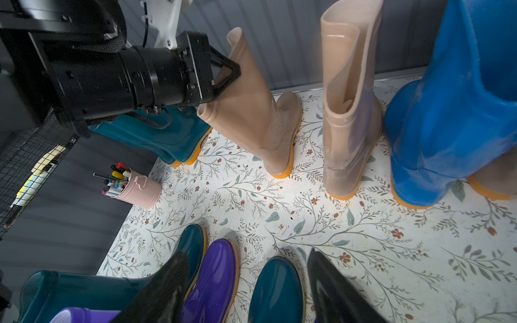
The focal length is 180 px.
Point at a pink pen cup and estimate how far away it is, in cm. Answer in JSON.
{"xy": [140, 193], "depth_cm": 56.8}
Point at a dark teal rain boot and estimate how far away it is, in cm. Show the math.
Location: (277, 302)
Opposite edges: (254, 289), (302, 289)
Apparent size = 302 - 254 = 48 px
Real size ~ 8.2 cm
Distance from the camera = focal length * real size / apparent size = 180 * 8.2 / 48 = 30.7 cm
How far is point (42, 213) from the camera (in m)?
0.52
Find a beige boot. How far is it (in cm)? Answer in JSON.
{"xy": [259, 122], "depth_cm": 32.7}
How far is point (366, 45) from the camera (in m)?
0.16
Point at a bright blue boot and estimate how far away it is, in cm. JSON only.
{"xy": [451, 117], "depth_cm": 14.5}
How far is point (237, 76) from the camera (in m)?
0.27
